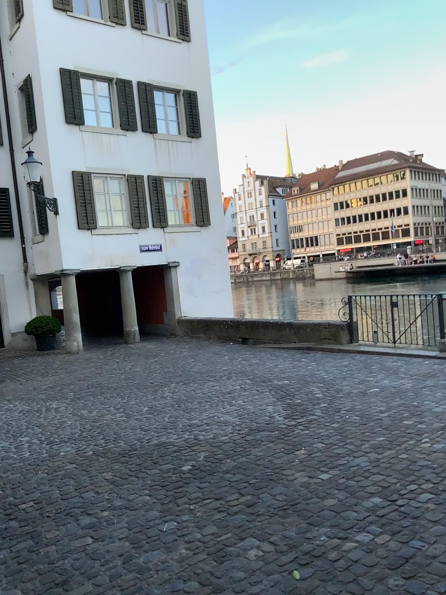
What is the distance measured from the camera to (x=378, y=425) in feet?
15.3

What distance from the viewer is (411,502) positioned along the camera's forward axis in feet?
10.2

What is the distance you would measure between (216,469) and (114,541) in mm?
1156

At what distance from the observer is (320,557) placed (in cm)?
260

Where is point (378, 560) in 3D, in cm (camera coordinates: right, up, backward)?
(81, -138, -254)

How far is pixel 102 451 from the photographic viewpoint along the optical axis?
15.3 ft

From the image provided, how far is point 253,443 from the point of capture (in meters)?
4.49

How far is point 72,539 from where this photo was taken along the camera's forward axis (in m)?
3.06

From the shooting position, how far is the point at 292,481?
3.61 m

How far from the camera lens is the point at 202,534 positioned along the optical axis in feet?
9.69

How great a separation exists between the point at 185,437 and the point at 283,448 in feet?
3.42

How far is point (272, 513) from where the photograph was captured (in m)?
3.13

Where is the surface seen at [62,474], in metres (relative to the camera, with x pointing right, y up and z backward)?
(-1.35, -1.55, -4.18)

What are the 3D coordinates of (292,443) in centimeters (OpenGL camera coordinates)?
(63, -137, -441)
